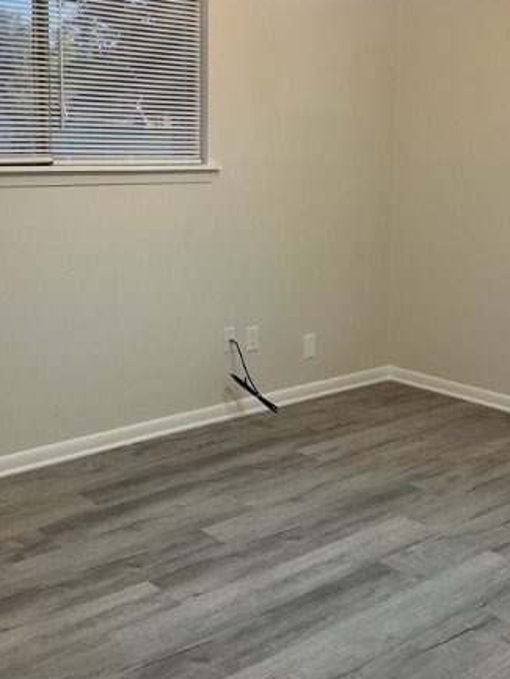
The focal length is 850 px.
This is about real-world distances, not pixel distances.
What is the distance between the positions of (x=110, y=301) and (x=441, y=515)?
5.13ft

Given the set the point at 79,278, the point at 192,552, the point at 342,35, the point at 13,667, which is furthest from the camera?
the point at 342,35

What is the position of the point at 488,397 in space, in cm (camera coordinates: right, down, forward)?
(117, 28, 432)

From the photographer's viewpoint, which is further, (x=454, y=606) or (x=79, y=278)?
(x=79, y=278)

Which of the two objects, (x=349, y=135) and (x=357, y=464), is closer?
(x=357, y=464)

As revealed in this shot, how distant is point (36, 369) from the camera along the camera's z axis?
3.43 m

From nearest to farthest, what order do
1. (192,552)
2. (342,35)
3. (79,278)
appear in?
(192,552)
(79,278)
(342,35)

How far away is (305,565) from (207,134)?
192cm

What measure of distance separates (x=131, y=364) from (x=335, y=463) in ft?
3.15

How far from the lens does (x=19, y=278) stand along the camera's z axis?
330 cm

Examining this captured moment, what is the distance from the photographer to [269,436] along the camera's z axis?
3.86 metres

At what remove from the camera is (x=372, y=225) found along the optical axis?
178 inches

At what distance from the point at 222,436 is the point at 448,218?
1.63 metres

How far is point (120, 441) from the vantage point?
372 centimetres

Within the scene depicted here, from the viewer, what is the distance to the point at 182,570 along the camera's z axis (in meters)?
2.71

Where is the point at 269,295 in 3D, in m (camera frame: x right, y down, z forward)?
(0.07, -0.22, 4.14)

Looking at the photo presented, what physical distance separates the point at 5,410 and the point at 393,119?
2.50 m

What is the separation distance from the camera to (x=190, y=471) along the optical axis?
346 cm

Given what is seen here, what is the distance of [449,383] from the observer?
14.8ft

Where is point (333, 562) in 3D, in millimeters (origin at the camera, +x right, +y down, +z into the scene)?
(246, 694, 2776)

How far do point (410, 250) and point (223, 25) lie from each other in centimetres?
161

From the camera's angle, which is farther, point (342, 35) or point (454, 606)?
point (342, 35)

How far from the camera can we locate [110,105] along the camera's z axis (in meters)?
3.42
